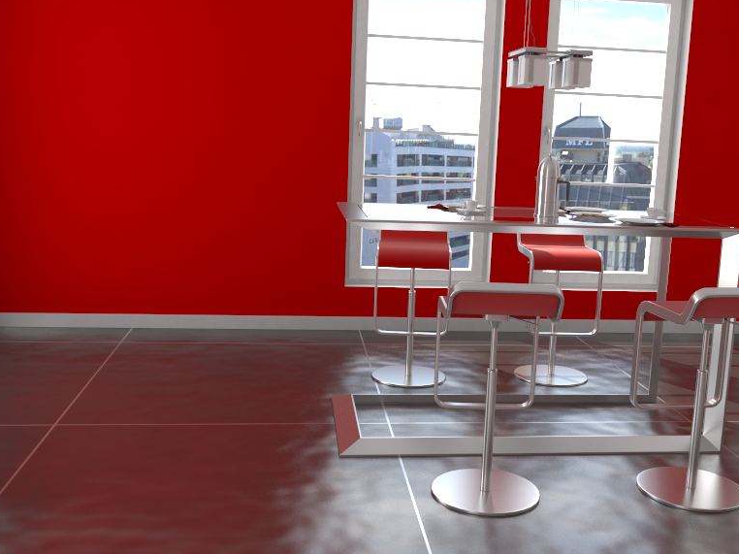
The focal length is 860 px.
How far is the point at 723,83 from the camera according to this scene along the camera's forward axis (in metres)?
5.84

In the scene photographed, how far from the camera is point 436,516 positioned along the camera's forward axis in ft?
10.1

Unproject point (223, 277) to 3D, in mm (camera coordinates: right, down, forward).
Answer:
(-968, 0, 5771)

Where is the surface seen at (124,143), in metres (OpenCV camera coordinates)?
(-1.56, -0.85, 5.57)

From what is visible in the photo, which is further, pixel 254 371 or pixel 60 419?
pixel 254 371

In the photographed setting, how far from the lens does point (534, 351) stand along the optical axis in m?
3.35

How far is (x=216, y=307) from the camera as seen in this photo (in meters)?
5.80

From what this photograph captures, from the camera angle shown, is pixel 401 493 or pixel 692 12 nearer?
pixel 401 493

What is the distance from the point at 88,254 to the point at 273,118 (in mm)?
1491

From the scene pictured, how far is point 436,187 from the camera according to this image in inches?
233

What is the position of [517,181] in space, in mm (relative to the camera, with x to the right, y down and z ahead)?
(1011, -649, 5831)

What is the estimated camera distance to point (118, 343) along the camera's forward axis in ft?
17.5

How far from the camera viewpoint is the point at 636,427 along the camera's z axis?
4074 millimetres

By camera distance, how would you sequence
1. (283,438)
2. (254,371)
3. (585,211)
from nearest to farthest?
(283,438), (585,211), (254,371)

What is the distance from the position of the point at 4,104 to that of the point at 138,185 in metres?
0.93

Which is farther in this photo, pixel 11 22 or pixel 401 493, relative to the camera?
pixel 11 22

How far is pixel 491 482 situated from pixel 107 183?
342 cm

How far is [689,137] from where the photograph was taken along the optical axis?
231 inches

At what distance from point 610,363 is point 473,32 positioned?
7.78 feet

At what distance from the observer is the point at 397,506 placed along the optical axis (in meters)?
3.15

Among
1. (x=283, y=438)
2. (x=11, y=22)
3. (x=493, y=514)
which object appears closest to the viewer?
(x=493, y=514)

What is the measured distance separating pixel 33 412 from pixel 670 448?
291 cm

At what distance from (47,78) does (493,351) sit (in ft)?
12.1
